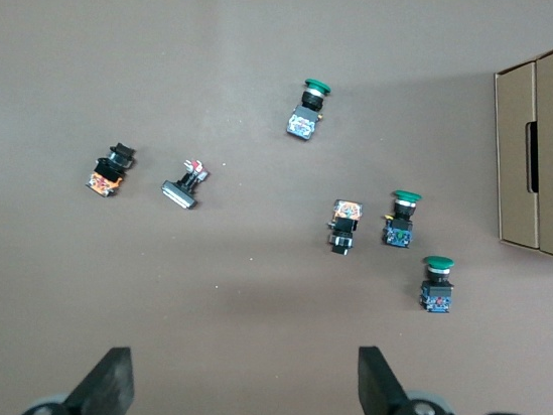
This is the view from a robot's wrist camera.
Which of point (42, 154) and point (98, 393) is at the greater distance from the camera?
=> Point (42, 154)
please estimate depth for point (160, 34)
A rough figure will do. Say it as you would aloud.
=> Fifty-five centimetres
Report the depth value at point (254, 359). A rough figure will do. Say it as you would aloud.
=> Fifty-nine centimetres
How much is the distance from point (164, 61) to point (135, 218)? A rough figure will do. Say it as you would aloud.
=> Twenty-three centimetres
